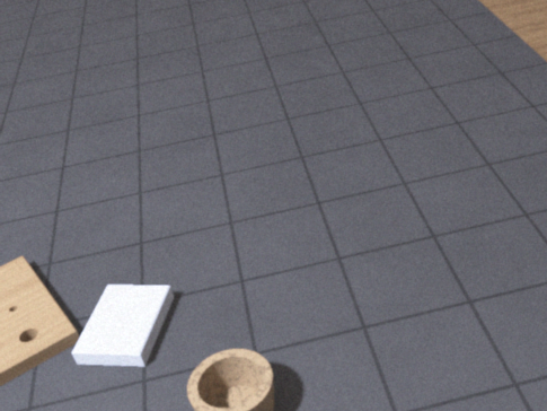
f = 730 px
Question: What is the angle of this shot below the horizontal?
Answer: 36 degrees

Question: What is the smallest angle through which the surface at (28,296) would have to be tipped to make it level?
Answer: 0 degrees

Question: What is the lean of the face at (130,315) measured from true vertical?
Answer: 90 degrees

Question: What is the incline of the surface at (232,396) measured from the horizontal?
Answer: 0 degrees

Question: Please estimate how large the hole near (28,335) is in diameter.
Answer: 0.4 inches

